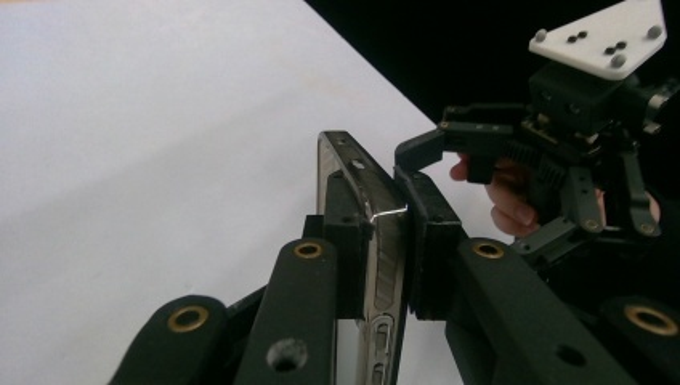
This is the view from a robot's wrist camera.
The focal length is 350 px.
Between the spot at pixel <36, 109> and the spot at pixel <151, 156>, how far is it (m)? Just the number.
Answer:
0.07
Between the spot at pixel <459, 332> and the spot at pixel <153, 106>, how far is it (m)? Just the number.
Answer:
0.28
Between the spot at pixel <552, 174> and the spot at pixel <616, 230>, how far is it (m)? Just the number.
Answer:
0.05
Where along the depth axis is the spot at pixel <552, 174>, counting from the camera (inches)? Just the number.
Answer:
8
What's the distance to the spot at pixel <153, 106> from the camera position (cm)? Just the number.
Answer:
28
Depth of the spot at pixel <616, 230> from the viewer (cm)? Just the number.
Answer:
17
